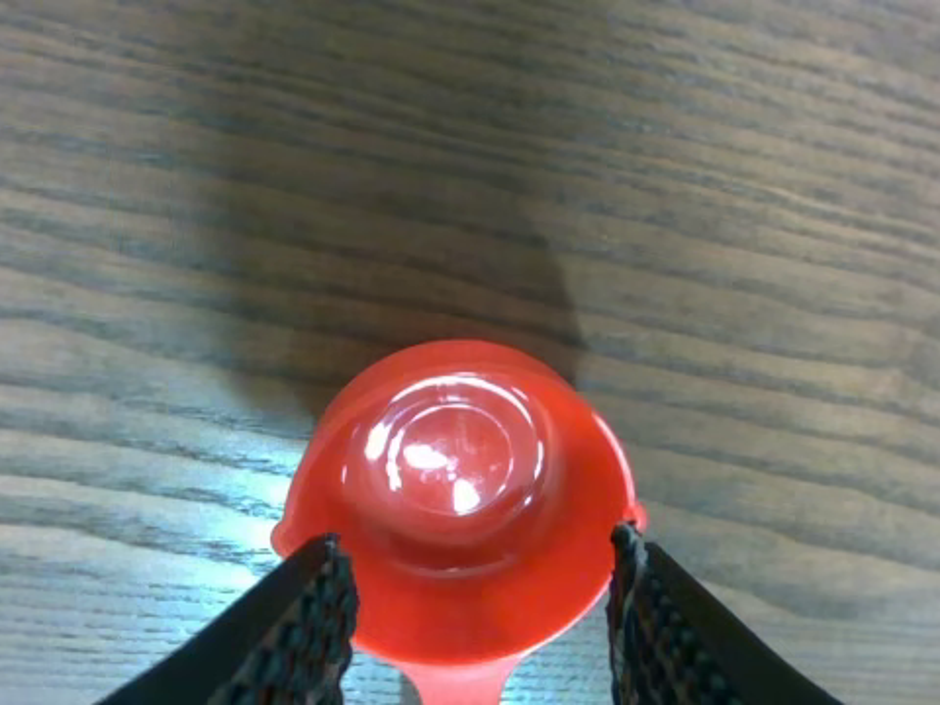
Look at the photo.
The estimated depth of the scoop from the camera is 13 cm.
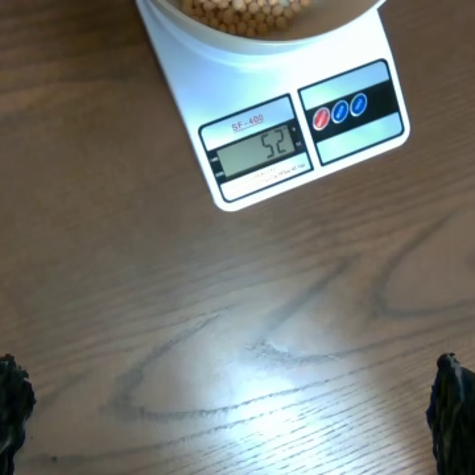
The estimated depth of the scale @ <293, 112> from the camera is 29 cm.
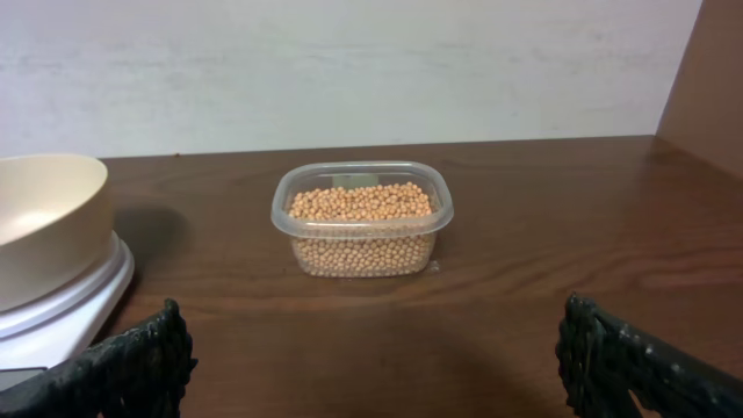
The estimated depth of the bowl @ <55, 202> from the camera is 35 cm.
